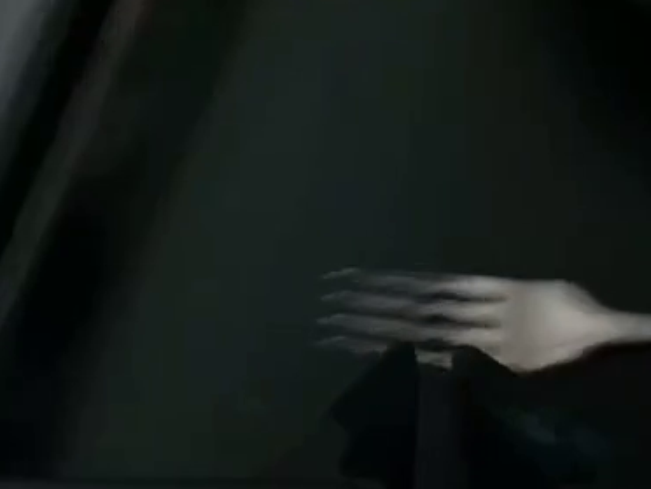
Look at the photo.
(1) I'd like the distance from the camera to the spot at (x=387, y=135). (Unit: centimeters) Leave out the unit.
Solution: 15
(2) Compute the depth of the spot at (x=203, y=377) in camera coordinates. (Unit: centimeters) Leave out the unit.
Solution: 14
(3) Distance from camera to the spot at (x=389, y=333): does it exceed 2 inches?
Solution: yes
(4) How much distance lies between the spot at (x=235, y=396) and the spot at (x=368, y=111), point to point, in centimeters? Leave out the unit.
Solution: 8
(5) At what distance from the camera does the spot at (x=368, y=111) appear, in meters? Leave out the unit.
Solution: 0.15
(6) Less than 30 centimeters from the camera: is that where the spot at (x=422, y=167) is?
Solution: yes
